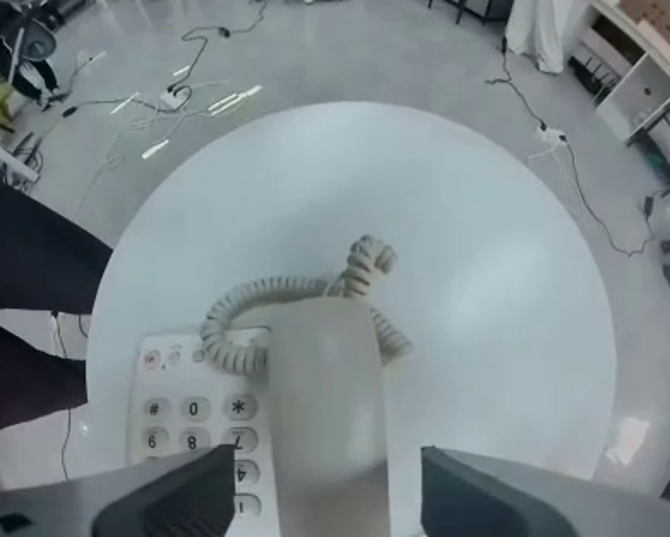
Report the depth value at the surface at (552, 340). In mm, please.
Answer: Roughly 200 mm.
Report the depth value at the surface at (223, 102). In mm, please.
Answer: Roughly 1247 mm.
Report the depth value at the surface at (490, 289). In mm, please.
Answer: Roughly 217 mm.
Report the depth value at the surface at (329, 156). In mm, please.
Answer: Roughly 248 mm.
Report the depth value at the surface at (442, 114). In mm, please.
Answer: Roughly 1242 mm.
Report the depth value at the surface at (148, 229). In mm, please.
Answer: Roughly 219 mm.
